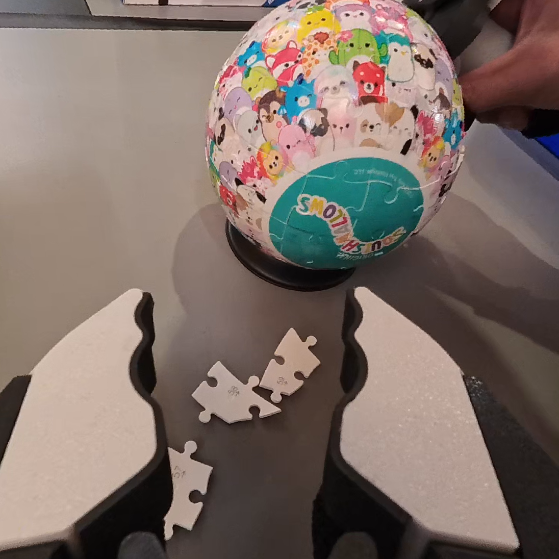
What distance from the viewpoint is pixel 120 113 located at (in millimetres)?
317

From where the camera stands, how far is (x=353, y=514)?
68 millimetres

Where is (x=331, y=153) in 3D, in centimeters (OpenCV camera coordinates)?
(2.0, -4.9, 17.3)

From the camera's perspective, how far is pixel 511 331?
274mm

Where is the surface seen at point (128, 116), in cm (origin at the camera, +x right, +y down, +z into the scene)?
(-11.6, -12.0, 31.8)

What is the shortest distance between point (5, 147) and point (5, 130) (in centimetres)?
1.8

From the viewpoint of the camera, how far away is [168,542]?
154mm

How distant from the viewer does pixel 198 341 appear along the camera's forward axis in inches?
8.42

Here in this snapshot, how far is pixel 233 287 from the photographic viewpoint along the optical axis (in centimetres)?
24.2

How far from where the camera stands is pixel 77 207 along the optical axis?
25.1cm

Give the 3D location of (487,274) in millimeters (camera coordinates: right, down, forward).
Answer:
(145, -1, 302)

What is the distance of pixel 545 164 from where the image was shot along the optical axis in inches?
16.55

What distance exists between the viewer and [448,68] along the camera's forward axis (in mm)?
187
